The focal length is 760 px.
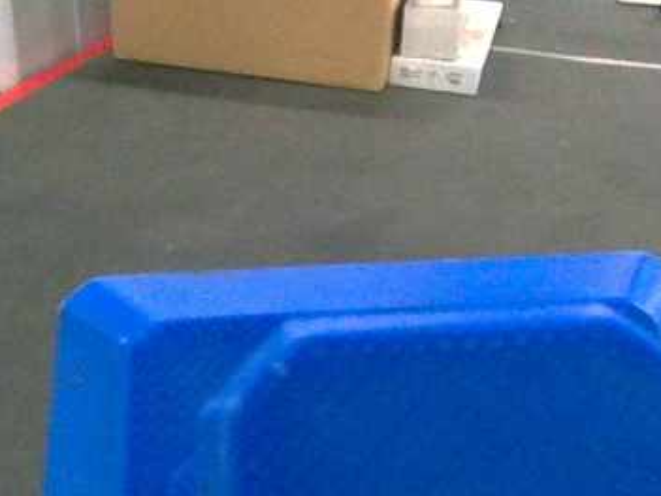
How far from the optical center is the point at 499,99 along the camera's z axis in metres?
1.21

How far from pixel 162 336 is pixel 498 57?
1.46 m

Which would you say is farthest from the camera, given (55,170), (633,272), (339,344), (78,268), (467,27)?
(467,27)

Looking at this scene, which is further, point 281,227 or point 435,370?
point 281,227

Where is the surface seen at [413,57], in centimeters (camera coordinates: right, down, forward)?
(12.9, -29.9, 121.3)

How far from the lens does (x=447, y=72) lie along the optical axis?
3.956 ft

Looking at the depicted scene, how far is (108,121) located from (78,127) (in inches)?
1.76

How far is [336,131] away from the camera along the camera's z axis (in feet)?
3.40

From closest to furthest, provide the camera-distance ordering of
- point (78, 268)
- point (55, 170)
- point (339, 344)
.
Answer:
point (339, 344), point (78, 268), point (55, 170)

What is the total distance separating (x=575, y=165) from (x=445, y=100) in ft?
0.88

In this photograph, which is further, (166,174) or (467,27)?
(467,27)

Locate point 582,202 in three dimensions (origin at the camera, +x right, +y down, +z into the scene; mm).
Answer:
(284, -51, 885)

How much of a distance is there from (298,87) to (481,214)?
0.47 metres

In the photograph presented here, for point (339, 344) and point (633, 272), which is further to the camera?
point (633, 272)

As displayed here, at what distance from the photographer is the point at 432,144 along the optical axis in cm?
101.5

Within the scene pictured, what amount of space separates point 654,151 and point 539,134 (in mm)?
148

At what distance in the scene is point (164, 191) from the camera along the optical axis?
837mm

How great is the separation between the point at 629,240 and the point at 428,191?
217 millimetres

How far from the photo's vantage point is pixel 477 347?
0.06 meters

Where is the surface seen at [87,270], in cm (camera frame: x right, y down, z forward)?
(-22.2, 2.1, 68.2)

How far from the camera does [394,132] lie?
1.04 metres

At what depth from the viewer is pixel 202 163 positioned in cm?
91.5

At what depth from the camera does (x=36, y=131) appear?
0.97 m
